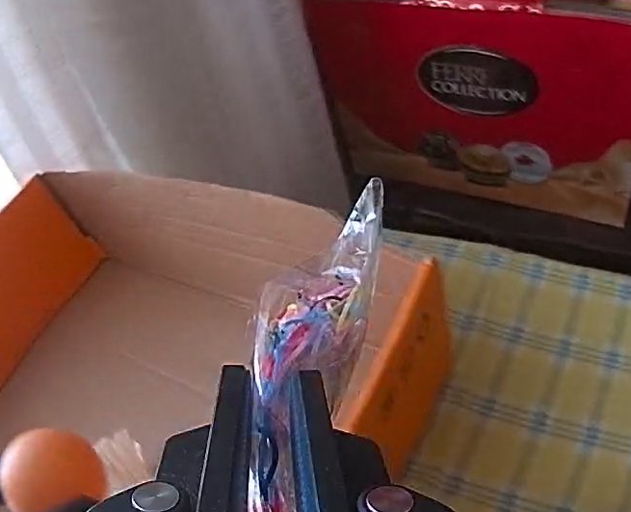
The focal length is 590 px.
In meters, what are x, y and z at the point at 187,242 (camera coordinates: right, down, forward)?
(-0.082, -0.009, 0.374)

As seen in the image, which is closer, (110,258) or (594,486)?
(594,486)

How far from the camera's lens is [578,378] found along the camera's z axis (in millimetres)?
297

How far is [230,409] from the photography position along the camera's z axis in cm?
10.7

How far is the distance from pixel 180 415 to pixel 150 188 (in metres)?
0.139

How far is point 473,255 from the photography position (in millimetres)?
365

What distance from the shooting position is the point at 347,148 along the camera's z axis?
2.173 feet

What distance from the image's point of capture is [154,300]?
1.332 ft

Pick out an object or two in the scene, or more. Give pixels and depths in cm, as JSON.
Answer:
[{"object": "ball", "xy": [51, 472], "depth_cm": 17.5}, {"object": "yellow checked tablecloth", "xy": [599, 349], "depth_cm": 30.4}]

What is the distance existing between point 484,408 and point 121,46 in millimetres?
335

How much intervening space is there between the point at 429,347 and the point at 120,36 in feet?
0.978

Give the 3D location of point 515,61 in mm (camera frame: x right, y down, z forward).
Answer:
(178, -168, 481)

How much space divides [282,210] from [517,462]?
0.585 feet

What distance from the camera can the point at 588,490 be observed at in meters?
0.257

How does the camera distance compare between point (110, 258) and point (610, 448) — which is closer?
point (610, 448)

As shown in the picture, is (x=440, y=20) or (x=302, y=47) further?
(x=440, y=20)

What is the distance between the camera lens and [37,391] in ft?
1.235

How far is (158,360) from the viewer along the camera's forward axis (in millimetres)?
370
